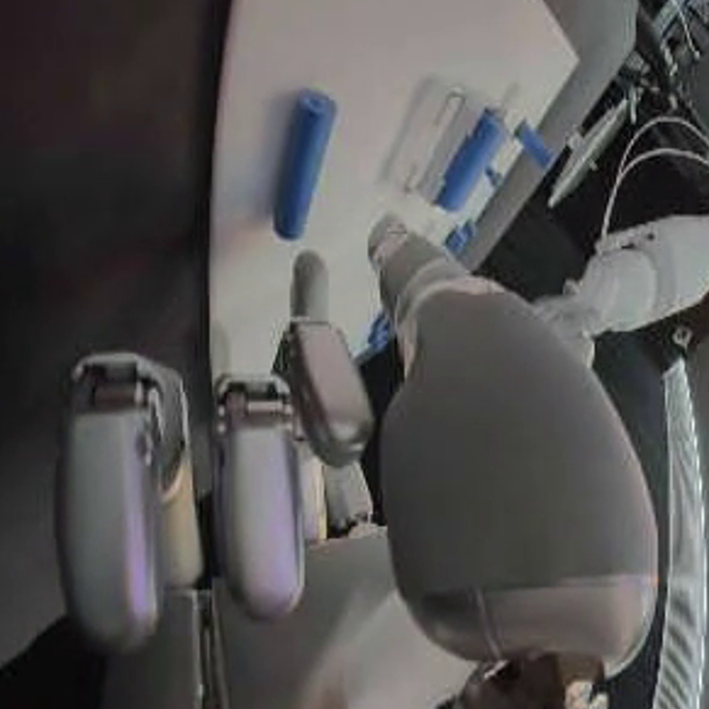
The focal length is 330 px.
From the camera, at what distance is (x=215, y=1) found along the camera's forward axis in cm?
6.5

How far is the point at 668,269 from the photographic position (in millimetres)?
296

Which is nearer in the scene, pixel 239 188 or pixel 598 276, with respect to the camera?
pixel 239 188

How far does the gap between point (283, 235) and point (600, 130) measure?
1805mm

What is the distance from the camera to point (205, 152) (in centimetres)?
9.9

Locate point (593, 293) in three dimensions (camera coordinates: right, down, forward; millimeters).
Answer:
(303, -61, 344)

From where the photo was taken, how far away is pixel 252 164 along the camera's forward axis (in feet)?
0.370

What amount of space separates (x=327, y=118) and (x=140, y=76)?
61 mm

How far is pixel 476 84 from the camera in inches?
6.86

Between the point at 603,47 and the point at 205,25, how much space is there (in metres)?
0.521

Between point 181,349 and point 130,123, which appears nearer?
point 130,123

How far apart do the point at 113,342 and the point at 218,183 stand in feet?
0.234

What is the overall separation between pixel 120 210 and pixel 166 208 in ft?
0.058

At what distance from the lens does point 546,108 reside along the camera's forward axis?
0.976ft

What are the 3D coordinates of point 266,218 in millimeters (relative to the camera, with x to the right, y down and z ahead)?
(-40, -49, 140)

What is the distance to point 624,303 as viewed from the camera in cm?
32.3

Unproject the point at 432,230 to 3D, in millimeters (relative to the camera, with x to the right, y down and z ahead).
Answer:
(76, -98, 306)

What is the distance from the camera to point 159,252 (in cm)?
11.2

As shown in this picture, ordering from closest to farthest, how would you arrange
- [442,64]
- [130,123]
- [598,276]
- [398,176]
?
[130,123] → [442,64] → [398,176] → [598,276]

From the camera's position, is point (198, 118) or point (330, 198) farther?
point (330, 198)

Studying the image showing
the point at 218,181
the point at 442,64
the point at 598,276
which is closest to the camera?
the point at 218,181

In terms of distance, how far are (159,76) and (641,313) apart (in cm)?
49.5

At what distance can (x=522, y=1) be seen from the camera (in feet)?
0.447
